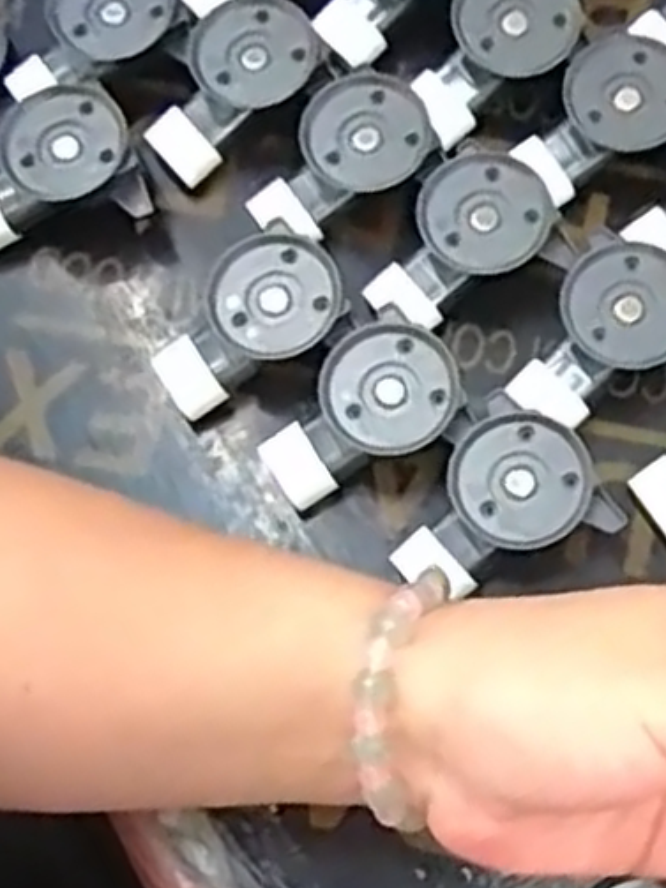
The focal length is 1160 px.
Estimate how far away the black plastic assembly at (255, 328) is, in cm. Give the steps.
Edge pixels: (155, 373), (331, 259)
True size: about 6.9 cm
Apparent size = sqrt((331 - 155)^2 + (373 - 259)^2) = 210 px
Distance from the camera = focal length * true size / apparent size = 1160 * 6.9 / 210 = 38.1 cm
